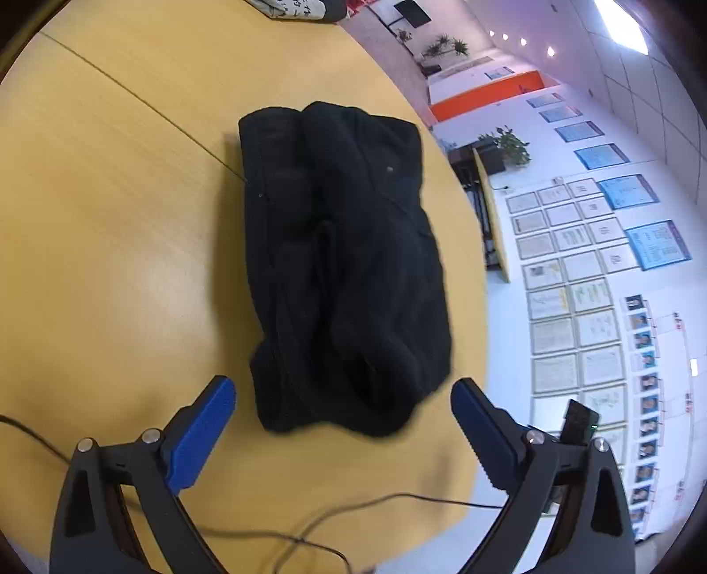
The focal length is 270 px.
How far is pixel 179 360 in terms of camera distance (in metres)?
0.155

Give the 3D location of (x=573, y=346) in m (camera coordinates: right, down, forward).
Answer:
(1.544, 0.317, 1.307)

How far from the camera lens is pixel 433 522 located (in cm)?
38.1

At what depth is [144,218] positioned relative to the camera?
0.145 meters

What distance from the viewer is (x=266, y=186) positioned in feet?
0.621

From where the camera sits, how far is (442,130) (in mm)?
3189

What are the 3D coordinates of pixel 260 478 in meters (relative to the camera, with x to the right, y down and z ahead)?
(-0.069, 0.149, 0.182)

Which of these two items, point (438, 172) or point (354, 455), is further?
point (438, 172)

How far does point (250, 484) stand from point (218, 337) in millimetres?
124

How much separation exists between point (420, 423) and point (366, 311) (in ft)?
0.918

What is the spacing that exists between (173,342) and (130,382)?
1.67 inches

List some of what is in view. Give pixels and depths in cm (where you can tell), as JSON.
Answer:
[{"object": "black garment", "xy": [340, 270], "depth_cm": 19.4}, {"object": "yellow bench", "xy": [110, 221]}]

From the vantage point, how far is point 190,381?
159 millimetres

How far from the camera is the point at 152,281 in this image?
149mm

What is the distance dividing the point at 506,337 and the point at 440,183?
1490 mm

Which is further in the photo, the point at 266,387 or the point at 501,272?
the point at 501,272

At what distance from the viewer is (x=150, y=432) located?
6.6 cm

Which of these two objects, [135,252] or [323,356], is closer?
[135,252]
